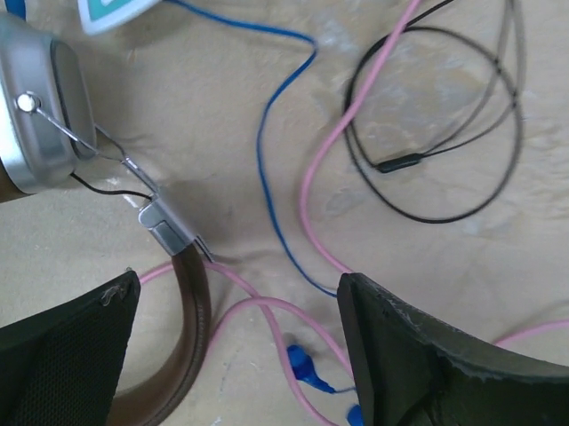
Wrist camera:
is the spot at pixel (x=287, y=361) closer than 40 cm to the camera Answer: Yes.
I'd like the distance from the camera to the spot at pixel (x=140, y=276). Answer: About 20.5 cm.
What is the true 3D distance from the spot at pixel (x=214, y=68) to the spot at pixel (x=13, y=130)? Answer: About 10.2 cm.
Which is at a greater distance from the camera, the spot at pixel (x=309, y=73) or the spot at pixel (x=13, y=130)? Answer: The spot at pixel (x=309, y=73).
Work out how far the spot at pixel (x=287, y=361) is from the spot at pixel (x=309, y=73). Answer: About 16.5 cm.
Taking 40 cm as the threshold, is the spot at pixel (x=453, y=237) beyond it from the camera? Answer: No.
